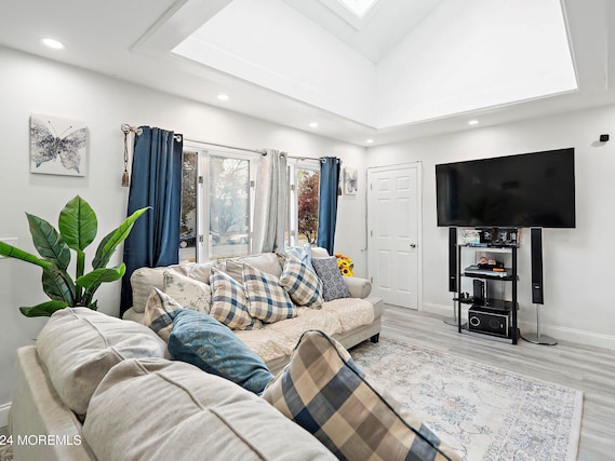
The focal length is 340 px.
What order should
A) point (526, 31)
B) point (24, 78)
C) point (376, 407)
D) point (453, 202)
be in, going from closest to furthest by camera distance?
point (376, 407), point (24, 78), point (526, 31), point (453, 202)

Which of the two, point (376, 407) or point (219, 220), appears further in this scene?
point (219, 220)

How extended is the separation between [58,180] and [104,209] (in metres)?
0.36

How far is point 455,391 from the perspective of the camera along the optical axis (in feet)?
8.33

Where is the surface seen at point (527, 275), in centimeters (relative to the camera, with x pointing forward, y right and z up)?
(380, 257, -53)

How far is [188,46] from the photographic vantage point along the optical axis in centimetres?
252

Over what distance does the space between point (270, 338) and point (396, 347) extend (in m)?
1.60

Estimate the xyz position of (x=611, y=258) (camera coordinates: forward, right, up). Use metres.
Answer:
(3.33, 3.13, -0.29)

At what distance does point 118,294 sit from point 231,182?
5.04ft

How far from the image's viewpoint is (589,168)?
3440 millimetres

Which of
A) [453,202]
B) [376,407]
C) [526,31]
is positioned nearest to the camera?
[376,407]

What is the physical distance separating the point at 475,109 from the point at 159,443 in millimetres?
4013

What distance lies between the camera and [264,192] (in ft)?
12.4

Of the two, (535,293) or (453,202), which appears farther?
(453,202)

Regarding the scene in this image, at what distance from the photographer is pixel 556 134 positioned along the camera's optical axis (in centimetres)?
365

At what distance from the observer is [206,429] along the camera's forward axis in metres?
0.59

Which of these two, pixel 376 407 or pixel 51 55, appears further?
pixel 51 55

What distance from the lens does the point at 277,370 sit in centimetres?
236

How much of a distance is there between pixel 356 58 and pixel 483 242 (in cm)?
274

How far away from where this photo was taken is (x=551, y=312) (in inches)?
145

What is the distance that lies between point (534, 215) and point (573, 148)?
781mm

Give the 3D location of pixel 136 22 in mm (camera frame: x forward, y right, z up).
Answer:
(2031, -1011, 1239)

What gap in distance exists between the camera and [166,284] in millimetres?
2488
